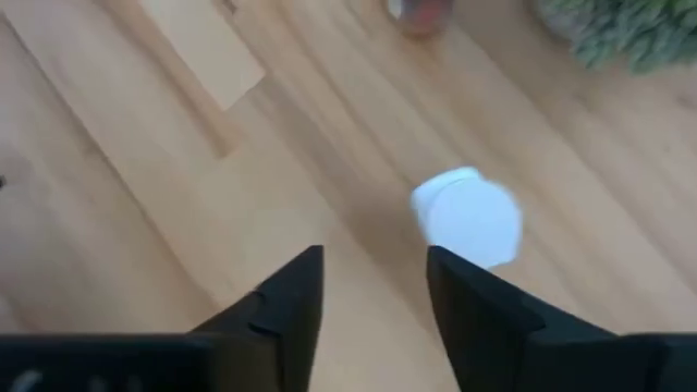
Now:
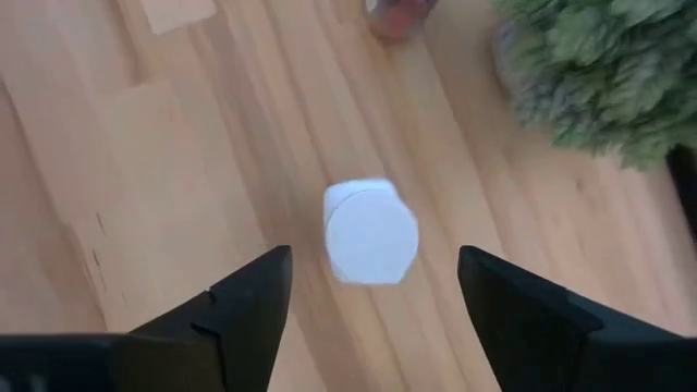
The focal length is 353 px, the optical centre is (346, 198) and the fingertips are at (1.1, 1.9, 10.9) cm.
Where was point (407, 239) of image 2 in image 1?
[506, 215]
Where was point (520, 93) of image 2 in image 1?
[577, 34]
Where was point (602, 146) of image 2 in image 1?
[694, 54]
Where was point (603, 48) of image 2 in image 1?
out of view
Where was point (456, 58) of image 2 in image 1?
[496, 26]
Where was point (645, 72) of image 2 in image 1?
out of view
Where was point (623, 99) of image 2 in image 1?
out of view
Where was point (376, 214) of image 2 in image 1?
[469, 202]
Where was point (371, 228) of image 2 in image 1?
[469, 215]
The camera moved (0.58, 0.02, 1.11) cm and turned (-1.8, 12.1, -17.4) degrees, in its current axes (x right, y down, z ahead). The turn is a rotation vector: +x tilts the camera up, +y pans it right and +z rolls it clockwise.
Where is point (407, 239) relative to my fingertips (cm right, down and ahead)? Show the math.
Same point in image 1: (506, 215)
Lens distortion: small
Corrected for the turn = (506, 215) rotated by (1.8, -12.1, 17.4) degrees = (414, 236)
Parallax in x = 414 - 407 = 7 px, too small to triangulate
Depth ≈ 14.7 cm
Right of the camera = (x - centre x) · depth / focal length = (407 - 346) · 14.7 / 353 = 2.5 cm
Down from the camera = (y - centre y) · depth / focal length = (239 - 198) · 14.7 / 353 = 1.7 cm
Offset = (right, down, depth) - fingertips = (2.5, 1.7, 14.7) - (1.1, 1.9, 10.9) = (1.4, -0.2, 3.8) cm
Between the fingers? no
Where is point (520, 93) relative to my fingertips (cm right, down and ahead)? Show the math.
Same point in image 1: (577, 34)
Lens distortion: small
Corrected for the turn = (577, 34) rotated by (1.8, -12.1, 17.4) degrees = (519, 99)
Parallax in y = 99 - 93 = 6 px, too small to triangulate
Depth ≈ 16.7 cm
Right of the camera = (x - centre x) · depth / focal length = (520 - 346) · 16.7 / 353 = 8.2 cm
Down from the camera = (y - centre y) · depth / focal length = (93 - 198) · 16.7 / 353 = -5.0 cm
Offset = (right, down, depth) - fingertips = (8.2, -5.0, 16.7) - (1.1, 1.9, 10.9) = (7.1, -6.9, 5.8) cm
Between the fingers? no
